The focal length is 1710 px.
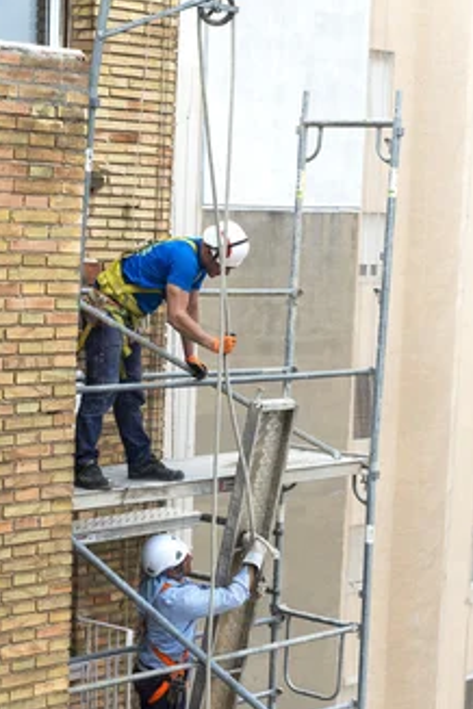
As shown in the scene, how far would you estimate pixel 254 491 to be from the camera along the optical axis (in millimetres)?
10852

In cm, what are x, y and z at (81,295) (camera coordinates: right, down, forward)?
(-95, -36, 1052)

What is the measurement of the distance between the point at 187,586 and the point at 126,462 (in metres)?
1.74

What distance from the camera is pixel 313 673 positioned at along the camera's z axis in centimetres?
2193

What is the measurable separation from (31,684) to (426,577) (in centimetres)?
1426

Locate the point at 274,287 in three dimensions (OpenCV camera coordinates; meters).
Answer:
(0.46, -0.82, 20.84)

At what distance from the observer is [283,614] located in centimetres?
1271

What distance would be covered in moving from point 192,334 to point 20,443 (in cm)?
152

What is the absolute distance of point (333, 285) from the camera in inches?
862

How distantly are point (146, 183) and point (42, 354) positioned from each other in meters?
4.17

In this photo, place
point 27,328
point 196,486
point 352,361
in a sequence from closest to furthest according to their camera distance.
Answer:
point 27,328
point 196,486
point 352,361

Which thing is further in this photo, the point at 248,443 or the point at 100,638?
the point at 100,638

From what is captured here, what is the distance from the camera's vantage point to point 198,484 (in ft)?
36.6

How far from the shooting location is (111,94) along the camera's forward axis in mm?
12998

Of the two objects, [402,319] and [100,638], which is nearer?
[100,638]

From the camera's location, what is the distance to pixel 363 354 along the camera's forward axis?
22.3m

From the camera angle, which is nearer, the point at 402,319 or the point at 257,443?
the point at 257,443

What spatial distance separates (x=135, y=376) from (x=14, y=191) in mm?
2492

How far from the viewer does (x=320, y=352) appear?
21796mm

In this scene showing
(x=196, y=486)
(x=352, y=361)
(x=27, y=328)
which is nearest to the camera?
(x=27, y=328)

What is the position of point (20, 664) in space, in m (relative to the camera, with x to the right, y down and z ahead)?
(-1.19, 1.71, 9.37)

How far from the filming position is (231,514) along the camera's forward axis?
35.2 feet

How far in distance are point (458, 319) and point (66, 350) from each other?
14.1m
